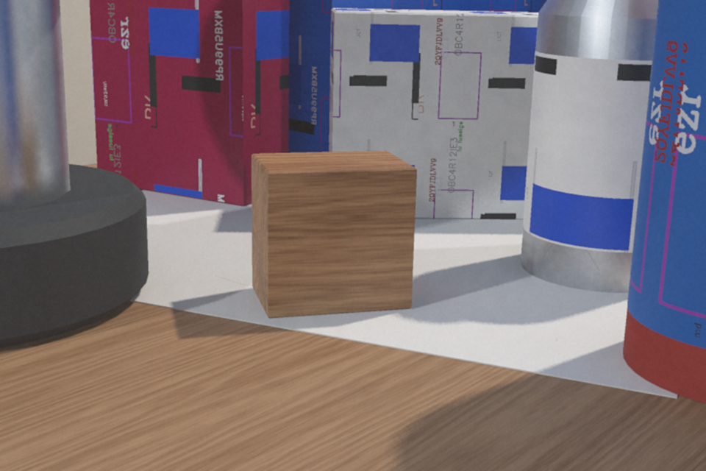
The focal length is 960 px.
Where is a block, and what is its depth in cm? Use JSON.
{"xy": [332, 232], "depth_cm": 30.5}
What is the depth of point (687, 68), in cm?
24.2
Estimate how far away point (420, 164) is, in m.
0.433
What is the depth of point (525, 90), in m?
0.427
